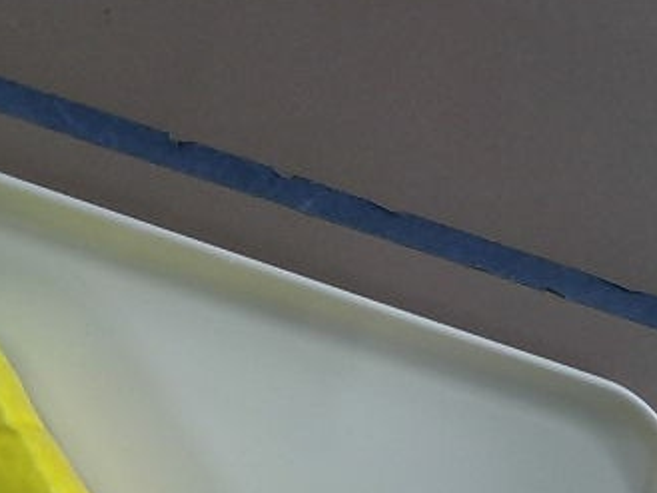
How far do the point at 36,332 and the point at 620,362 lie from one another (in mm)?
166

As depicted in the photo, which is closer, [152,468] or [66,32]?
[152,468]

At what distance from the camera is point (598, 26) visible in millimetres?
294

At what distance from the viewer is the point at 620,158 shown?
285 mm

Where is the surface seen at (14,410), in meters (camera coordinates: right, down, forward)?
(-0.075, 0.039, 0.231)

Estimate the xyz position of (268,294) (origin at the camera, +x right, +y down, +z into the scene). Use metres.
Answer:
(-0.017, 0.013, 0.263)

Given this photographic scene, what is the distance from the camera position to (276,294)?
0.862 feet

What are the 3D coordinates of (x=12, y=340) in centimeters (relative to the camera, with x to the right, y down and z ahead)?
(-8.4, 2.5, 25.9)

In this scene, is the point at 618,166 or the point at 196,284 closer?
the point at 196,284

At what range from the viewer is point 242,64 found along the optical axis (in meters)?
0.282

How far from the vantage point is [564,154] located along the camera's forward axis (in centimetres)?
28.4

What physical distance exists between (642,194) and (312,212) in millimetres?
103

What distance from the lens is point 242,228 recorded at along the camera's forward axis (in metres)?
0.271

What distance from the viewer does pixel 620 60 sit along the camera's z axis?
292mm

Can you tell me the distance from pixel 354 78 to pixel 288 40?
0.022m

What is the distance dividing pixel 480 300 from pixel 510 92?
67mm

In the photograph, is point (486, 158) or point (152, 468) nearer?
point (152, 468)

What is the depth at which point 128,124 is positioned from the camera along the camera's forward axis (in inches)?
10.85

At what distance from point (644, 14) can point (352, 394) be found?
155mm

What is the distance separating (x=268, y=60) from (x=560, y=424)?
137 mm

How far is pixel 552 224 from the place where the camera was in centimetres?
27.8
